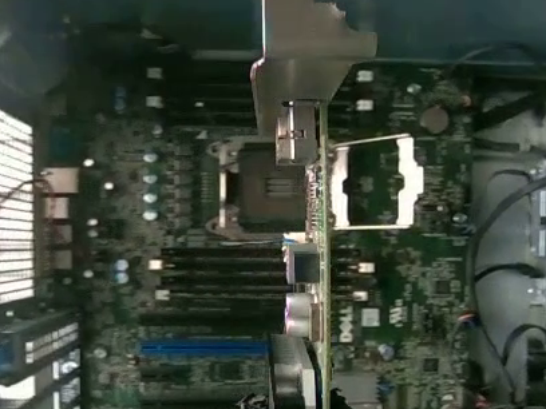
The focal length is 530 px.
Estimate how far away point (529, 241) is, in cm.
40.8
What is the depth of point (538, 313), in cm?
40.7
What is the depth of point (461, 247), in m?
0.391
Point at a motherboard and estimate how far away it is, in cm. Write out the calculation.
Position in the image: (179, 222)
Opposite edges: (52, 253), (465, 253)
Apparent span = 465 - 52 = 413 px
Physical span ~ 29.7 cm
Depth = focal length * physical span / apparent span = 530 * 29.7 / 413 = 38.1 cm
